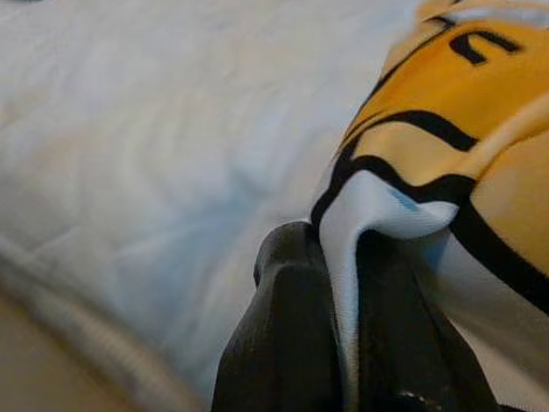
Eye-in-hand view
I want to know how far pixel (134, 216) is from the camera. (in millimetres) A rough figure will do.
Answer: 293 mm.
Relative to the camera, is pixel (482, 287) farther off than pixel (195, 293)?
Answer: No.
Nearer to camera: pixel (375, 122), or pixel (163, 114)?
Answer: Pixel (375, 122).
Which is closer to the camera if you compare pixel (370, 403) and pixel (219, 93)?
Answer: Pixel (370, 403).
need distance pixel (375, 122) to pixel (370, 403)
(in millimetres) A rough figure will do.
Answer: 51 mm.
